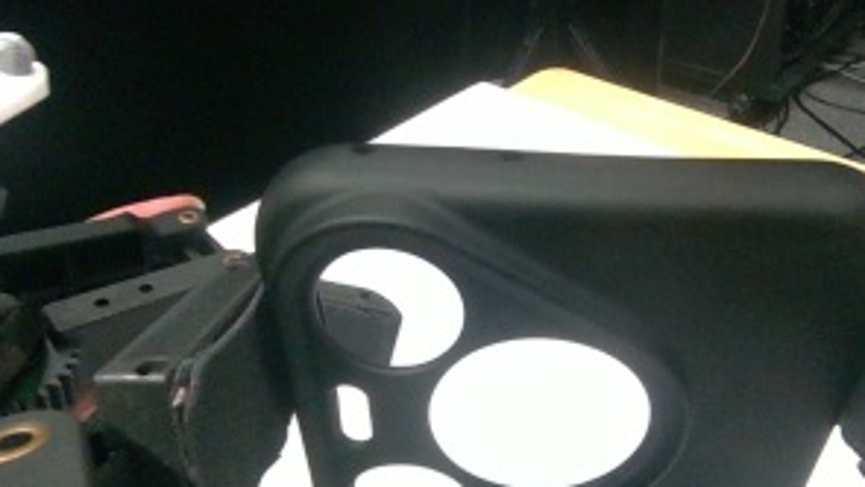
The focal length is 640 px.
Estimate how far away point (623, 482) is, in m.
0.088
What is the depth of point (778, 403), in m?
0.081
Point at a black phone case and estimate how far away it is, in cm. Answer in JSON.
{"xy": [711, 268], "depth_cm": 7.3}
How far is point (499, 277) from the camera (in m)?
0.074
